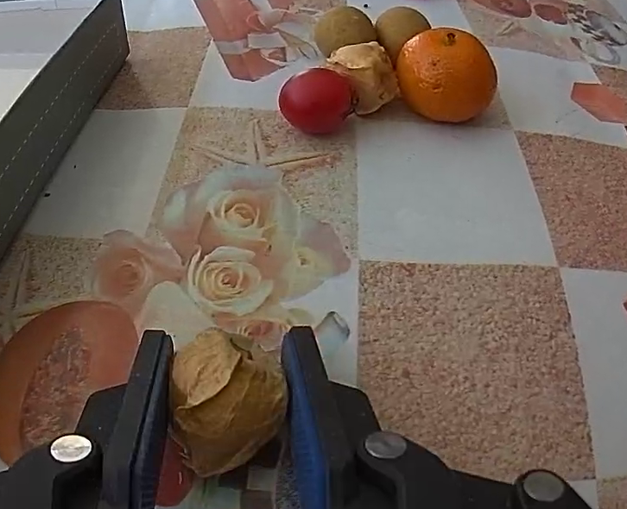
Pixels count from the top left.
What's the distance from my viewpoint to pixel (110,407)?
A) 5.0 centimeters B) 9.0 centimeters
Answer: B
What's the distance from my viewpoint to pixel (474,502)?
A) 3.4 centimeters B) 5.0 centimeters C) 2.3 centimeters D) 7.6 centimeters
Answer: D
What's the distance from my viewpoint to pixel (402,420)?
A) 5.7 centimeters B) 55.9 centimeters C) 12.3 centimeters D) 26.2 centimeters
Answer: C
